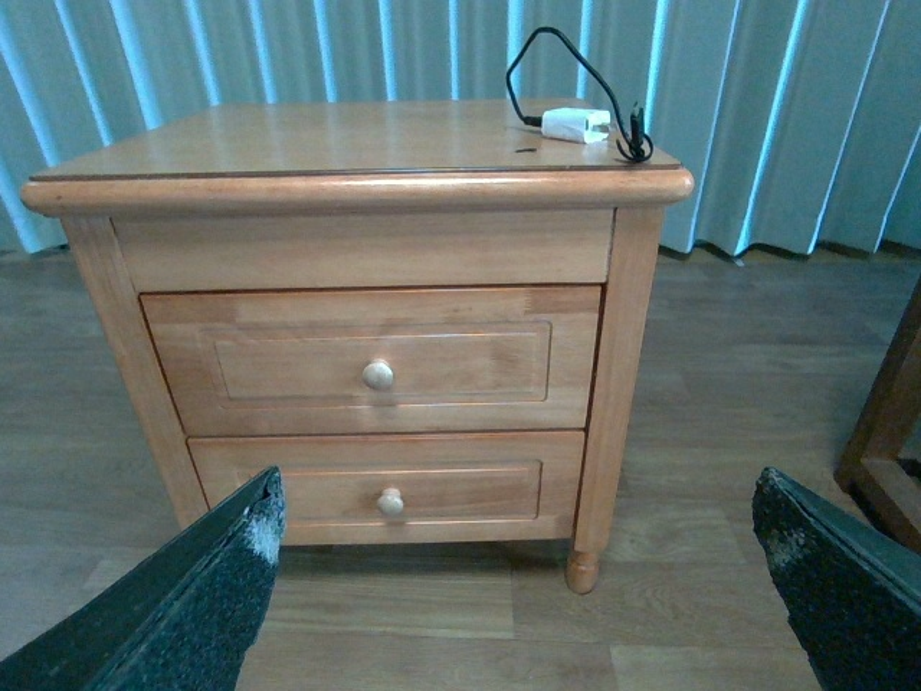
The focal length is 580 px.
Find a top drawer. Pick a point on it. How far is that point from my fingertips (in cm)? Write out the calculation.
Where the fingertips would meet: at (506, 481), depth ≈ 10.0 cm
Top drawer: at (478, 248), depth ≈ 43.6 cm
Forward = object depth − fingertip depth = 43.6 − 10.0 = 33.6 cm
Right of the fingertips ≈ 0.5 cm
Down from the fingertips ≈ -10.2 cm
Total distance = √(forward² + right² + down²) = √(33.6² + 0.5² + (-10.2)²) = 35.1 cm
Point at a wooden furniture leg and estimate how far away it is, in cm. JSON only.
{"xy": [871, 471], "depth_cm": 76.9}
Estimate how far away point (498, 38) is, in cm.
136.0
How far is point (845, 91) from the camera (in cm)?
135.4
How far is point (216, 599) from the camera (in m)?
0.08
